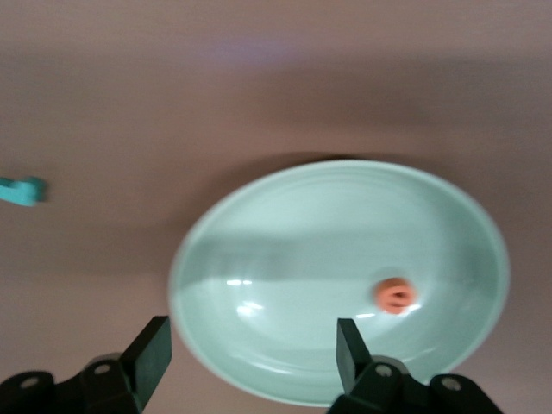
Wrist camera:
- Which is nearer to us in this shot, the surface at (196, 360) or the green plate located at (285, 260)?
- The green plate located at (285, 260).
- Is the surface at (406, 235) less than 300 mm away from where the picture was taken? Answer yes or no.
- Yes.
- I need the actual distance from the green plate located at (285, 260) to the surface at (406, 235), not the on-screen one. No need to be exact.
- 75 mm.
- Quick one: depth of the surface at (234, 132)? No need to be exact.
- 176 mm.
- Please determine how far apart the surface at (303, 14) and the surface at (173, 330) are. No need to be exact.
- 224 mm.
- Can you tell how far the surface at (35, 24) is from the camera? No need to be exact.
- 153 mm.
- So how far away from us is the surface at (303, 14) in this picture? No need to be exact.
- 149 mm.
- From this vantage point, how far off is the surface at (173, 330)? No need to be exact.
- 249 mm.
